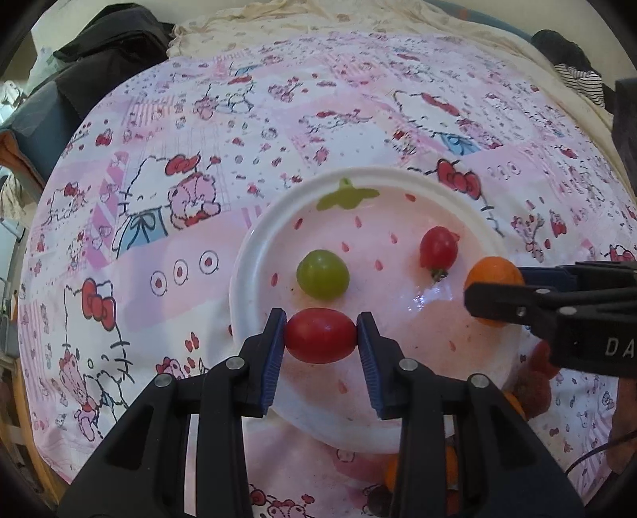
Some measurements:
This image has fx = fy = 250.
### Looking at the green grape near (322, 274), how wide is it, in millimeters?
~33 millimeters

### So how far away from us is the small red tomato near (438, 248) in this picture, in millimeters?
~155 millimeters

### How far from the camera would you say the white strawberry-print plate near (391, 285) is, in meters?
~0.167 meters

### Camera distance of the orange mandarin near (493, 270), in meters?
~0.111 meters

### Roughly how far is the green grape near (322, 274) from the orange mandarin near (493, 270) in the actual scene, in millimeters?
~100 millimeters

